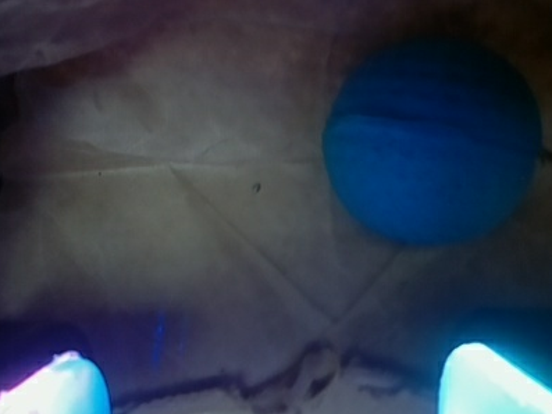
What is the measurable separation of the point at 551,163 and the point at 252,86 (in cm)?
7.2

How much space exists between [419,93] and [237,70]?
0.039 meters

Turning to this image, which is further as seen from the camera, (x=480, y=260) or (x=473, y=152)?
(x=480, y=260)

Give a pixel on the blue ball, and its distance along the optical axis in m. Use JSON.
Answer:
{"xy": [431, 141], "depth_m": 0.079}

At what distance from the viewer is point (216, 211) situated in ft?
0.340

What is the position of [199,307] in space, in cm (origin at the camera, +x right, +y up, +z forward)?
(-1.6, -2.1, 9.7)

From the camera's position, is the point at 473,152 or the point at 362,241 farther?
the point at 362,241

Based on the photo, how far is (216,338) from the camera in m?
0.096

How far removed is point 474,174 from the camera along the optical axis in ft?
0.262

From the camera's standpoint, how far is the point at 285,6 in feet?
0.274

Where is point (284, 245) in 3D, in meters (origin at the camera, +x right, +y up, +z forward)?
(0.002, -0.009, 0.103)

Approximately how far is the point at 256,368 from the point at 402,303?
34 millimetres

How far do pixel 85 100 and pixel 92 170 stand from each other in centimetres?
1.7

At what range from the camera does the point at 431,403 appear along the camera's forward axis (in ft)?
0.314

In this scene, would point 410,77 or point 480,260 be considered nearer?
point 410,77

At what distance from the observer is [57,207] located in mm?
101

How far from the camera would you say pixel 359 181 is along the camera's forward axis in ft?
0.270

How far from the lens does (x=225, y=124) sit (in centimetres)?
10.3
